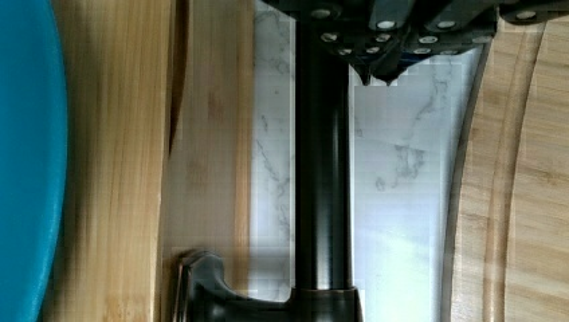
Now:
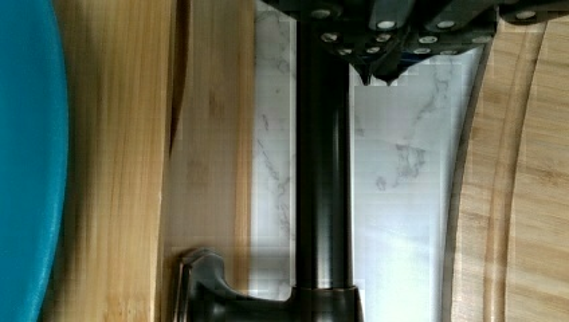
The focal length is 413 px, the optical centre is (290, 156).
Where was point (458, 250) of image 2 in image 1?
[457, 250]
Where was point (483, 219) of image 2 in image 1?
[482, 219]
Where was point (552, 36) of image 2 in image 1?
[551, 37]
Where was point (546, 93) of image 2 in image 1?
[545, 93]
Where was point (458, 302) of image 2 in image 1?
[457, 303]
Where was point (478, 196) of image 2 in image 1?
[477, 197]
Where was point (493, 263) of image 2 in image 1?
[492, 264]
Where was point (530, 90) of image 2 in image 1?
[529, 91]
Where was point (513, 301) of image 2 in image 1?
[512, 301]
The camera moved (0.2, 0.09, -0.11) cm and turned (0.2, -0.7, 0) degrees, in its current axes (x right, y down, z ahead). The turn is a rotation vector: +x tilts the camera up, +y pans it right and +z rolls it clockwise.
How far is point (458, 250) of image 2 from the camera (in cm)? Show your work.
Match in image 1: (457, 250)
Lens distortion: small
Without the rotation = (457, 250) rotated by (-0.2, 0.7, 0) degrees = (463, 252)
Disparity in x = 463 - 458 = 5 px, too small to triangulate
Estimated depth ≈ 20.3 cm
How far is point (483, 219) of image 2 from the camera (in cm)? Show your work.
Match in image 1: (482, 219)
Lens distortion: small
Without the rotation = (482, 219) rotated by (-0.2, 0.7, 0) degrees = (488, 221)
Disparity in x = 488 - 483 = 5 px, too small to triangulate
Estimated depth ≈ 20.2 cm
